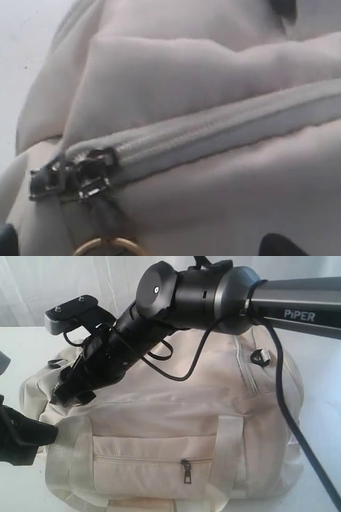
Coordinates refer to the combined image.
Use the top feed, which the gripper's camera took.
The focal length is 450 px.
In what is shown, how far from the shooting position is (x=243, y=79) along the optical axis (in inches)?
5.55

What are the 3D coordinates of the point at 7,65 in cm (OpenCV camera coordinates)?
(-12.6, -4.9, 34.1)

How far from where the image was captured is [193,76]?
137 millimetres

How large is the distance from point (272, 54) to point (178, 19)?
33 mm

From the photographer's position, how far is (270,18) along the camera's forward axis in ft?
0.55

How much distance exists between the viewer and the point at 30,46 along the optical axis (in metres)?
0.34

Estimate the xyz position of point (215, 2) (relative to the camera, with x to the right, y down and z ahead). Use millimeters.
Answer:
(15, -44, 160)

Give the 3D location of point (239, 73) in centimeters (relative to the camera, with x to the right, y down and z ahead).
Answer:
(2.1, -1.7, 14.1)

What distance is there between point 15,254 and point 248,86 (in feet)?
0.28

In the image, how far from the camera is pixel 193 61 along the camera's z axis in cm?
13.7

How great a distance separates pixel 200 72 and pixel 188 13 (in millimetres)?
29

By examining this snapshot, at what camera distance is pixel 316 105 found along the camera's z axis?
13.6cm

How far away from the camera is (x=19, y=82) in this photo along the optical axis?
0.33 meters

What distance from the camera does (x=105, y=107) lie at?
0.13 m

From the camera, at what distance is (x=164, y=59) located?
13.6cm

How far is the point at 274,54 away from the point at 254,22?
2.3 centimetres
